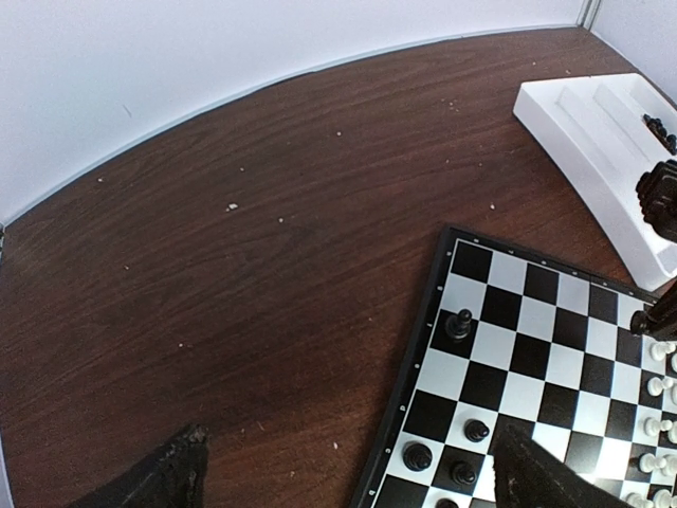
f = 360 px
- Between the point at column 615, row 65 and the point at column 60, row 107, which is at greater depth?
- the point at column 615, row 65
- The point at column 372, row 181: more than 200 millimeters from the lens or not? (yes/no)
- yes
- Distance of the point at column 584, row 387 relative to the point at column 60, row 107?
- It comes to 627 millimeters.
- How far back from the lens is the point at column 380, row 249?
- Close to 306 millimeters.
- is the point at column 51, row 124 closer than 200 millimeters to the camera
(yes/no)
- no
